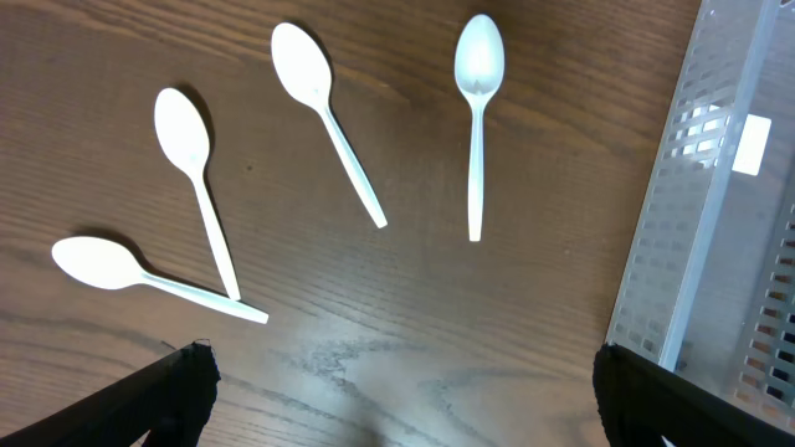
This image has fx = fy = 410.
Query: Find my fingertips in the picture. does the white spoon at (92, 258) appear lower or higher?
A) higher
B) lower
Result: A) higher
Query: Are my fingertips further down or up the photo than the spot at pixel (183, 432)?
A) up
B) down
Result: A) up
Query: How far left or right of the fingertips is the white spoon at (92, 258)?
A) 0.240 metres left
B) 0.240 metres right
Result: A) 0.240 metres left
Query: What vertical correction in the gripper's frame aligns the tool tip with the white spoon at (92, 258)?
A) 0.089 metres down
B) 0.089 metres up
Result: A) 0.089 metres down
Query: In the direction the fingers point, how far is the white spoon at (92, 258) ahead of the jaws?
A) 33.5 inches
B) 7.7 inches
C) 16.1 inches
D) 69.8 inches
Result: B) 7.7 inches
